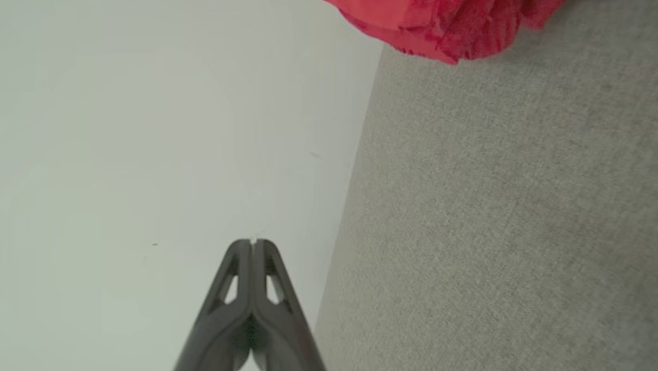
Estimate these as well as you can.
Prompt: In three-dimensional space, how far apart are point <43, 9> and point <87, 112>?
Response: 10.5 centimetres

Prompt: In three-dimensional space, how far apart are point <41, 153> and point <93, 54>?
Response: 11.2 centimetres

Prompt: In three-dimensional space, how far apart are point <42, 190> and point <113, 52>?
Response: 15.4 centimetres

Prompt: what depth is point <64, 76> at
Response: 35.4 centimetres

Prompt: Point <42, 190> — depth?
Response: 35.3 centimetres

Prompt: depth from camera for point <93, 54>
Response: 35.6 centimetres

